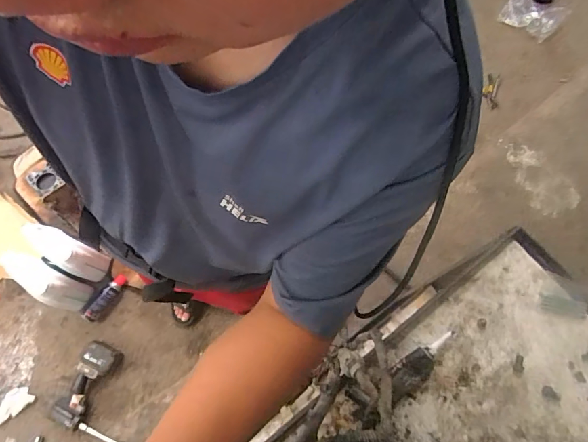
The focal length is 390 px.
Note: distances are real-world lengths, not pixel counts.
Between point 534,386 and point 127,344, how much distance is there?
130.4 cm

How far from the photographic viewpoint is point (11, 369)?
54.58 inches

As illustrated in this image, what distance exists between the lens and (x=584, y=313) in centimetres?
61.0

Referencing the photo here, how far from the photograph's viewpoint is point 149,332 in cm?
145.7

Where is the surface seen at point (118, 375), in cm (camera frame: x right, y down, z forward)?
(-61.4, 54.1, 137.8)

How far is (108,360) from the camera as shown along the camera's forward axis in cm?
133.7

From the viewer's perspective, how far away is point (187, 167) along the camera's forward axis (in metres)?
0.298

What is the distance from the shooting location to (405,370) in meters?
0.568

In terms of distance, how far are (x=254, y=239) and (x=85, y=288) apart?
4.217 feet

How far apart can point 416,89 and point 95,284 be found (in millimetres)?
1489

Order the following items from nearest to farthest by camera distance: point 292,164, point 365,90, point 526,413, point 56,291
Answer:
point 365,90
point 292,164
point 526,413
point 56,291

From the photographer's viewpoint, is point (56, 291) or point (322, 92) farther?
point (56, 291)

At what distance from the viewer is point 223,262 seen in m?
0.446

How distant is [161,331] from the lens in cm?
145.9

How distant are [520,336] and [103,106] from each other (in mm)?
636

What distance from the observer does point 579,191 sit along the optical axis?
1.751 m

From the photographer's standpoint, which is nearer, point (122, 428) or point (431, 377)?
point (431, 377)

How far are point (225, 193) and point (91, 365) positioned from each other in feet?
4.312

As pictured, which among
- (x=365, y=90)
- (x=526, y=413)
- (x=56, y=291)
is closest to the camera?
(x=365, y=90)

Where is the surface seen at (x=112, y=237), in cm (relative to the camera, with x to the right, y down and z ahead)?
(-21.7, 2.0, 47.1)

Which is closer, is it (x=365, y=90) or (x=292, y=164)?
(x=365, y=90)

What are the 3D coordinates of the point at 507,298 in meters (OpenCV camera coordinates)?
(0.340, 0.123, 0.624)

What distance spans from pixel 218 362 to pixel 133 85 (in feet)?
0.804
